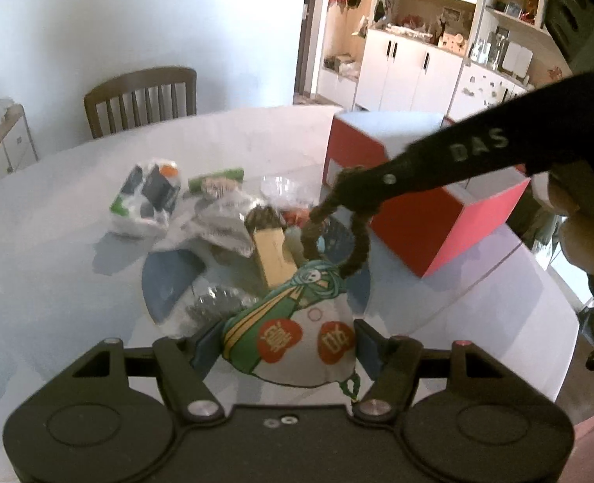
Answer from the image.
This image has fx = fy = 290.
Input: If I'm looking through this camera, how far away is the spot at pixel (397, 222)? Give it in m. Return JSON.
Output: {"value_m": 0.315}
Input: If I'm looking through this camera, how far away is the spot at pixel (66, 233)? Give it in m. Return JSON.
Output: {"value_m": 0.279}
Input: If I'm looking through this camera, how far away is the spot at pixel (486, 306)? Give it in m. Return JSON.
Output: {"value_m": 0.297}
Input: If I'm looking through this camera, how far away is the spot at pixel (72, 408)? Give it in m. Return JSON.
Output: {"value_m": 0.044}
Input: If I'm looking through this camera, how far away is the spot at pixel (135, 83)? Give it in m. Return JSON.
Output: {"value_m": 0.784}
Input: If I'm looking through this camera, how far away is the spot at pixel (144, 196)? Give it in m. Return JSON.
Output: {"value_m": 0.275}
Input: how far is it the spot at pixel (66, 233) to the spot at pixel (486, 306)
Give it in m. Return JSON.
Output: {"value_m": 0.528}
